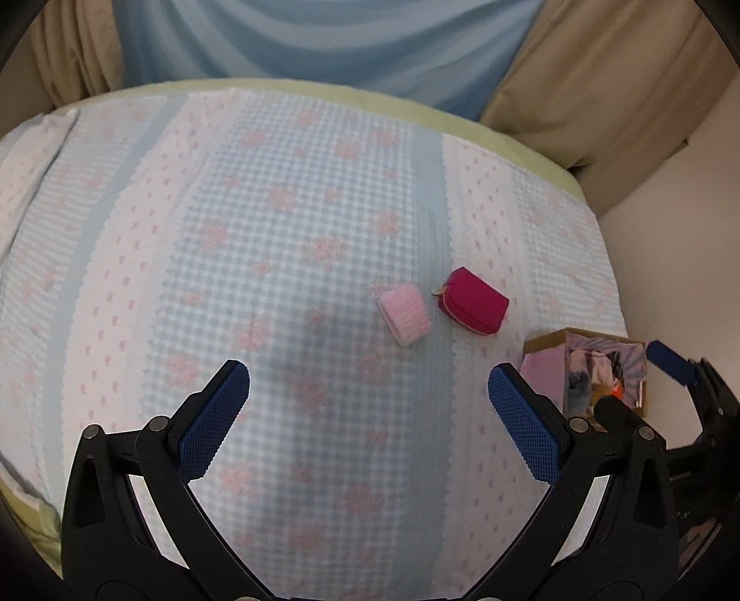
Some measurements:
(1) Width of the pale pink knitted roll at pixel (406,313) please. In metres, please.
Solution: That'd be about 0.059 metres.
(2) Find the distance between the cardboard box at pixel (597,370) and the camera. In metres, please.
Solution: Estimated at 0.386 metres.
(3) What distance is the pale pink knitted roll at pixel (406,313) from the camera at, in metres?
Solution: The depth is 0.370 metres.
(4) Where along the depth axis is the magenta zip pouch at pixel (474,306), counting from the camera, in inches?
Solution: Roughly 15.5 inches.
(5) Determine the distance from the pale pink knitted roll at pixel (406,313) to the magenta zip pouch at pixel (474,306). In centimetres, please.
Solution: 10.9 centimetres
